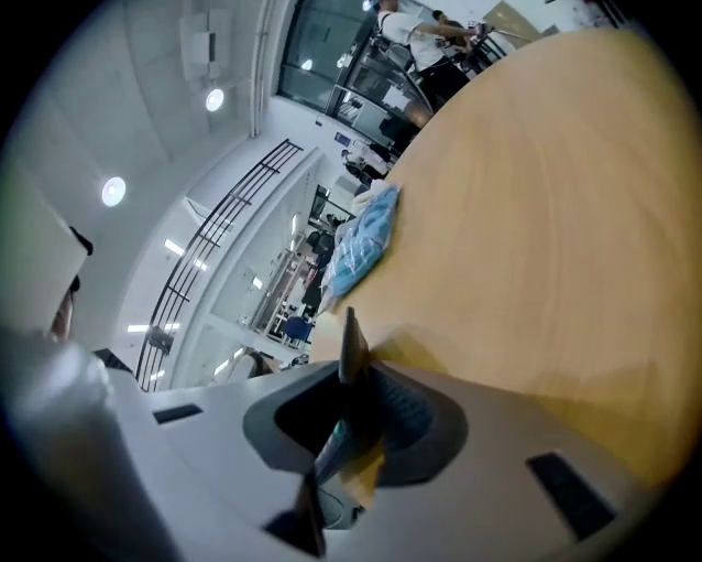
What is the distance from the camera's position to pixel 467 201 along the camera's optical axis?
0.142 m

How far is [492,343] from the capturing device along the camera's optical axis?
73 millimetres

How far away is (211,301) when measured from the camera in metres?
2.361

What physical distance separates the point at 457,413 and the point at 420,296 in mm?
125

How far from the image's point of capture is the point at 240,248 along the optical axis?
8.780ft

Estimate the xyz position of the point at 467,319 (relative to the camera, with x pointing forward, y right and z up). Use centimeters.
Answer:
(9.6, 7.8, -2.6)

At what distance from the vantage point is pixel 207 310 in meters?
2.314

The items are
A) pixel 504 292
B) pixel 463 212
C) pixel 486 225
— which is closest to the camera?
pixel 504 292

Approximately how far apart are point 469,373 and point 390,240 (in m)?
0.237

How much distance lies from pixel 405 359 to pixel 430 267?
0.303 ft

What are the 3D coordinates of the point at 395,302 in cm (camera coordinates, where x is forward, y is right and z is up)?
(19.0, 5.2, -2.5)

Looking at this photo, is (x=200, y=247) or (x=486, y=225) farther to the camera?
(x=200, y=247)

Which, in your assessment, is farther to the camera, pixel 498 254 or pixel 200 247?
pixel 200 247

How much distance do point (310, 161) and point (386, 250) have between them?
497.0cm

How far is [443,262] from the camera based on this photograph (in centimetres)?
14.2

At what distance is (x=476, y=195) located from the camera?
13.1 centimetres

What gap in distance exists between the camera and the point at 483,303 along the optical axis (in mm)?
89

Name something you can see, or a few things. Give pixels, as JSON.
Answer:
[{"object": "calculator", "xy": [353, 344]}]
